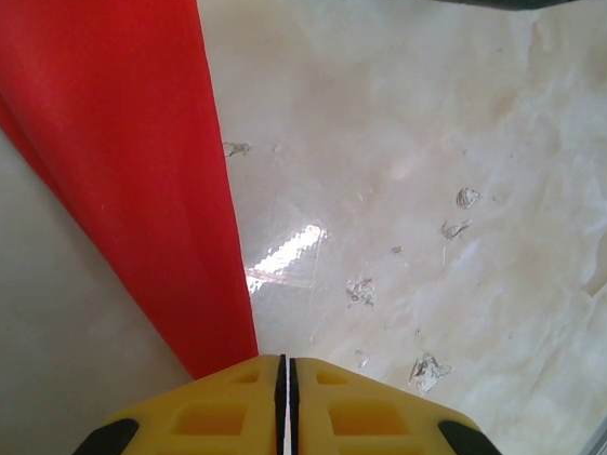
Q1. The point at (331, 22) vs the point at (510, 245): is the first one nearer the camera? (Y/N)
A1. Y.

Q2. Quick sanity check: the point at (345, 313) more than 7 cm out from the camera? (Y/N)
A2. Y.

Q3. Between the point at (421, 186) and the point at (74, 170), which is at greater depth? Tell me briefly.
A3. The farther one is the point at (421, 186).

